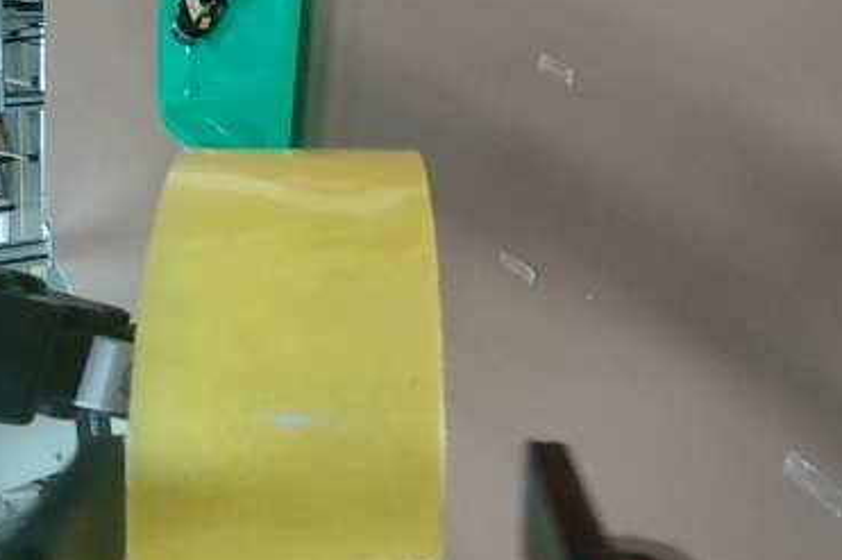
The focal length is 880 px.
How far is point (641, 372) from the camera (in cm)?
47.4
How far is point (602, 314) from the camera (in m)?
0.493
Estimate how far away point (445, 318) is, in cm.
61.6
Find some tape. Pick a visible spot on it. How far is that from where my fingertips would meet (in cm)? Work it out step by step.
Where the fingertips would meet: pixel (331, 477), depth ≈ 16.4 cm
Tape: pixel (284, 472), depth ≈ 14.3 cm
Forward = object depth - fingertip depth = 14.3 - 16.4 = -2.1 cm
Right of the fingertips ≈ -0.6 cm
Down from the fingertips ≈ -0.8 cm
Total distance = √(forward² + right² + down²) = √((-2.1)² + (-0.6)² + (-0.8)²) = 2.3 cm
